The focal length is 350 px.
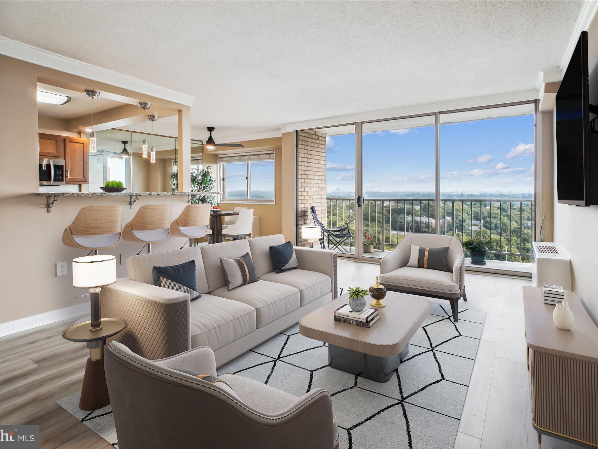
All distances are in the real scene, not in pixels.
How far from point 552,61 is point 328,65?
2395 millimetres

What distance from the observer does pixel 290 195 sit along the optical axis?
274 inches

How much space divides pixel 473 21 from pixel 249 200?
20.5ft

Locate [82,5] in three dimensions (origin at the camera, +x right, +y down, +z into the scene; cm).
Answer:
(-160, -162, 260)

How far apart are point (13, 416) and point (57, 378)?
1.34 feet

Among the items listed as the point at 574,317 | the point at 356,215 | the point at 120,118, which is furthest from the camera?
the point at 356,215

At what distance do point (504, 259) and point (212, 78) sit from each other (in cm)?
534

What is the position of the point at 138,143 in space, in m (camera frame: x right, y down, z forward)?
(-3.15, -1.58, 6.90)

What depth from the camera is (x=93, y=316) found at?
2023 mm

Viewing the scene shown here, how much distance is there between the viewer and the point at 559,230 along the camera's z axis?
4012 mm

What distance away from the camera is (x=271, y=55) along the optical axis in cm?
350

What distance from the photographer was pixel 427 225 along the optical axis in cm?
626

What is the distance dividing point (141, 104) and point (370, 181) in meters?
3.99

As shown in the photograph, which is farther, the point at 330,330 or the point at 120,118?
the point at 120,118

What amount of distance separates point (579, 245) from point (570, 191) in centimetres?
73

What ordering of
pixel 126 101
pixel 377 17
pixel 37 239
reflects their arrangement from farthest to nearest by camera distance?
pixel 126 101, pixel 37 239, pixel 377 17

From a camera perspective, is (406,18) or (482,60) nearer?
(406,18)

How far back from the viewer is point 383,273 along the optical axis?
12.2 feet

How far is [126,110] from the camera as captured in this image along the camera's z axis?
512 cm

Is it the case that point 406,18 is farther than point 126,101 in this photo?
No

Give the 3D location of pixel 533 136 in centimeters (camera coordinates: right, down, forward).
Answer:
(323, -121, 476)

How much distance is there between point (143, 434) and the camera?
0.94 m

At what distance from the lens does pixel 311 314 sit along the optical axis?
2478 mm
